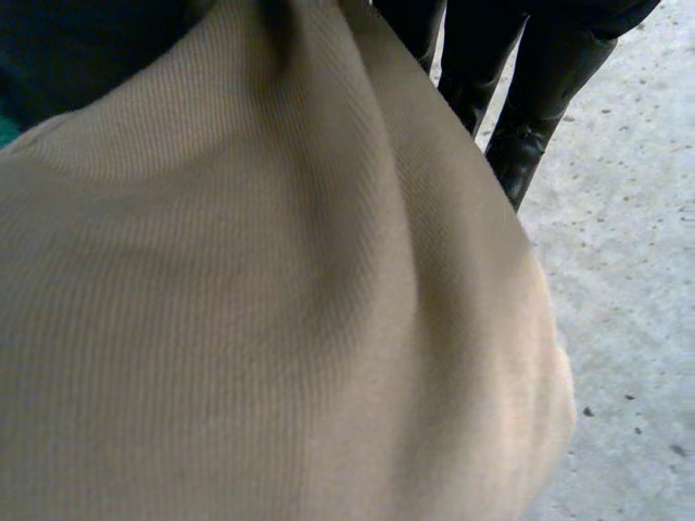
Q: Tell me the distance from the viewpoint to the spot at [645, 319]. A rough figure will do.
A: About 42 cm
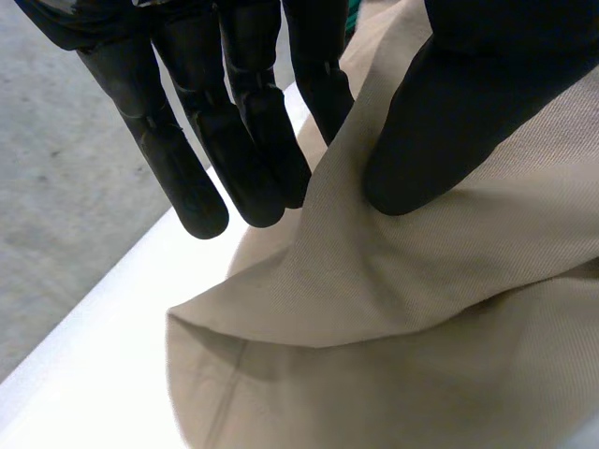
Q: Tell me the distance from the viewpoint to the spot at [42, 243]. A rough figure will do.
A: About 49 cm
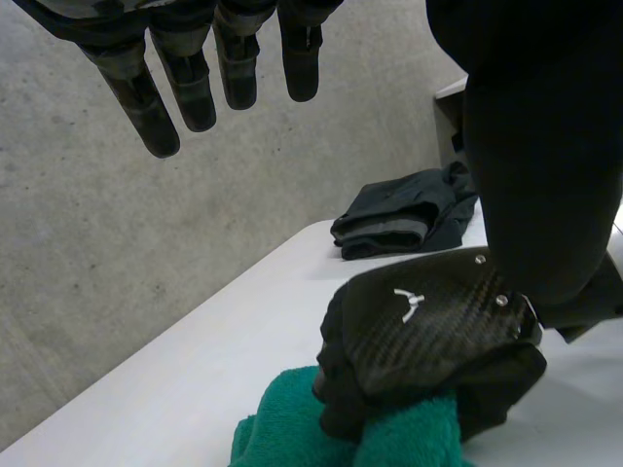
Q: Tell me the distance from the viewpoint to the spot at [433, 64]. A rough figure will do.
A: About 167 cm
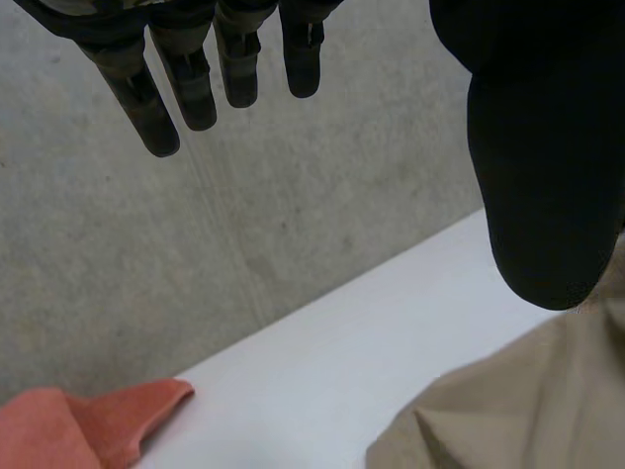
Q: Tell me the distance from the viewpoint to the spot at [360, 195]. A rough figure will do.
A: About 78 cm
